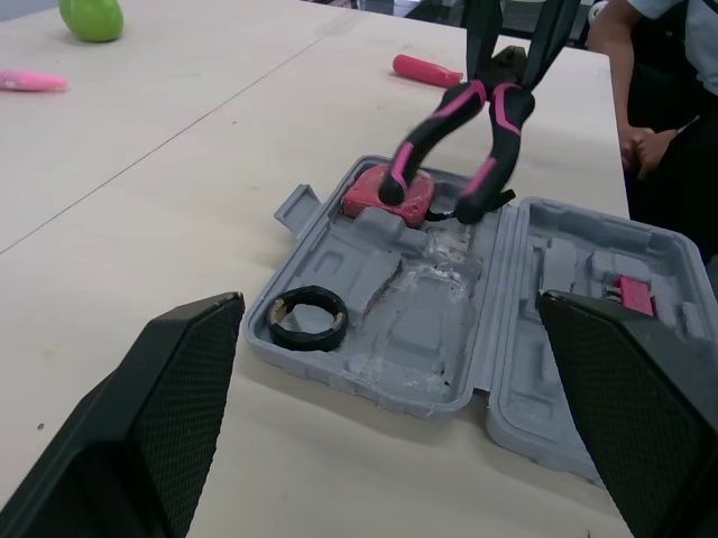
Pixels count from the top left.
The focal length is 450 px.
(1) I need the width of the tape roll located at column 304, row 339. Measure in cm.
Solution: Approx. 4.3 centimeters.
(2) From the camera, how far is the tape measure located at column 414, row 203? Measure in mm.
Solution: Approx. 307 millimeters.
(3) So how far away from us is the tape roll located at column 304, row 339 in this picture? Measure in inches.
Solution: Approx. 8.8 inches.
